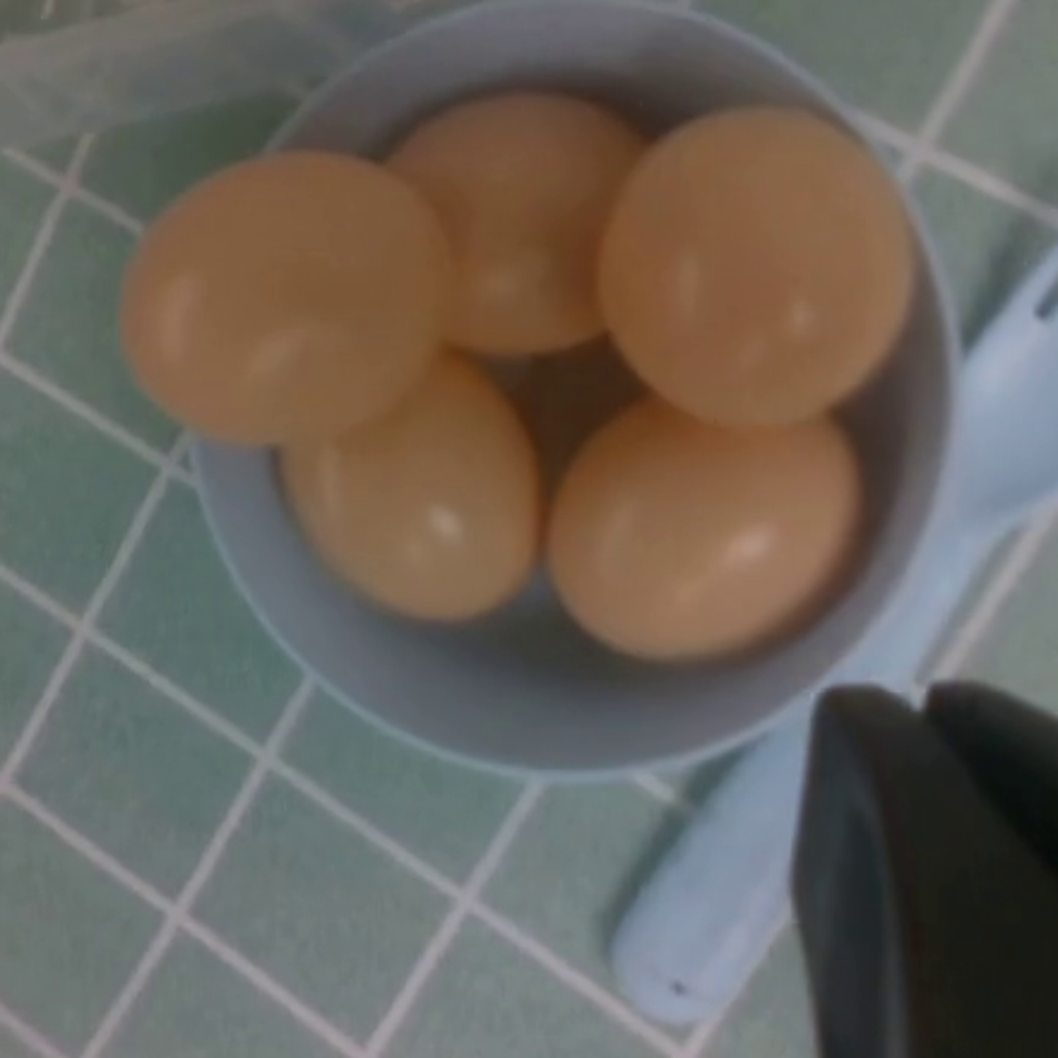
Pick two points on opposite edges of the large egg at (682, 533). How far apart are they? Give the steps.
True size ≈ 4.6 cm
Edge pixels: (551, 518), (849, 552)
Size in the image = √((849 − 551)² + (552 − 518)²) = 300 px
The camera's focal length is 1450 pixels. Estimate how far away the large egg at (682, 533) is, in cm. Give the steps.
Depth = focal length × true size / size in the image = 1450 × 4.6 / 300 = 22.2 cm
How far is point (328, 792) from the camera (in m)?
0.288
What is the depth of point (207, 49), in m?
0.252
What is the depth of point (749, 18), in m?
0.259
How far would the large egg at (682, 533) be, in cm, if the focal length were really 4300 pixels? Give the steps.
Depth = focal length × true size / size in the image = 4300 × 4.6 / 300 = 65.9 cm
